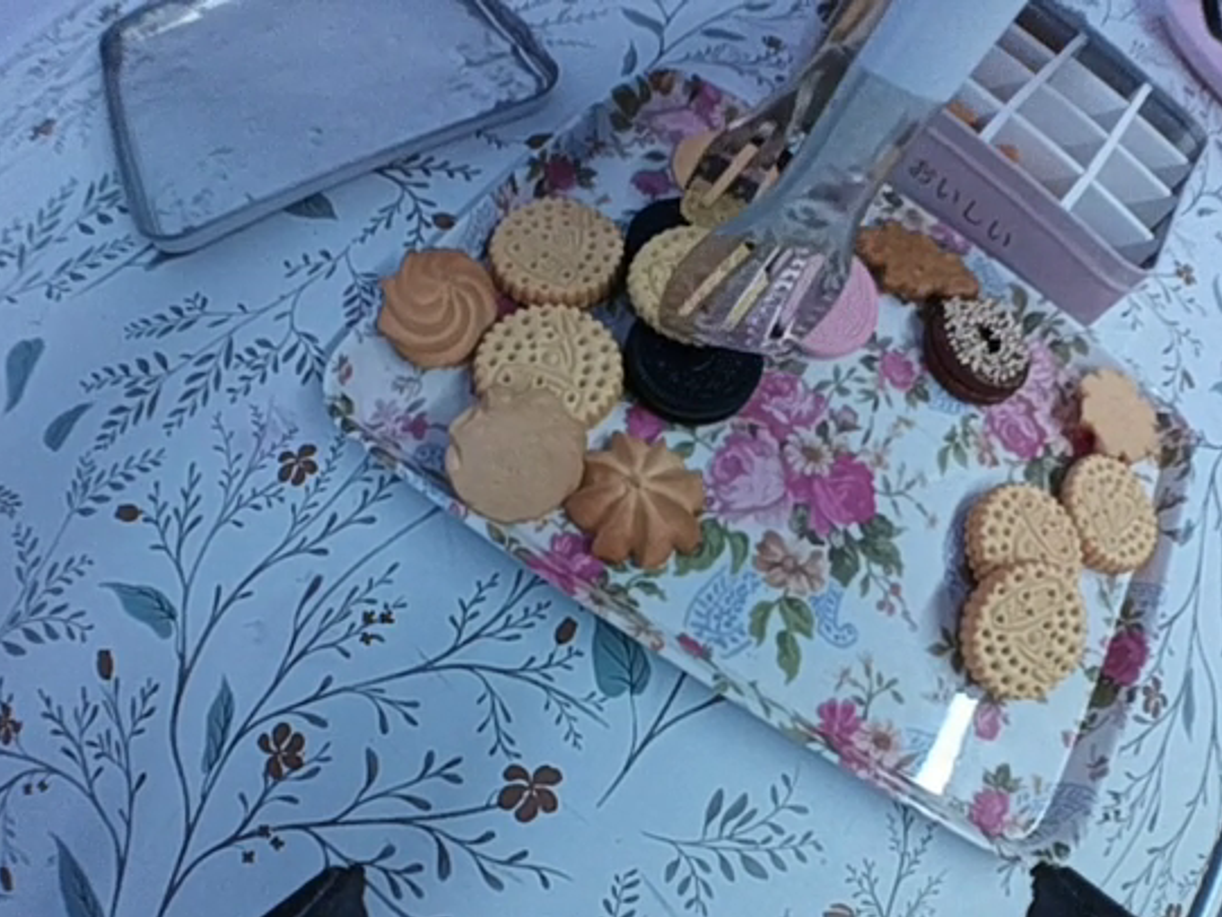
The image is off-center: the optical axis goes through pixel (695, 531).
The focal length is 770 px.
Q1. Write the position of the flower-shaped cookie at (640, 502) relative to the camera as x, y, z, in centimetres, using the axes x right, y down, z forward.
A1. (-1.7, -0.9, 22.9)

